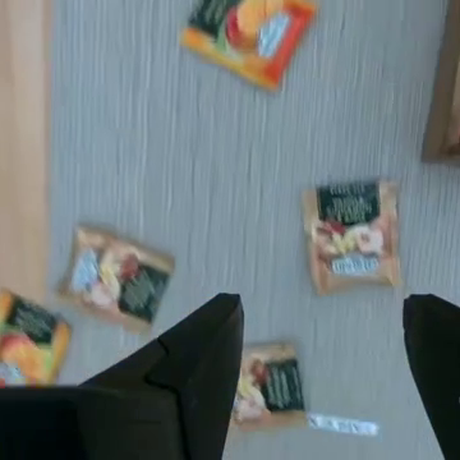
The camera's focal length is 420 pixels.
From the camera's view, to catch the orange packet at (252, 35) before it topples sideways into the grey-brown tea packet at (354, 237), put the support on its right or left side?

right

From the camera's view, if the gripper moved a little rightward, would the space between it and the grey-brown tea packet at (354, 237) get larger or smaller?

smaller

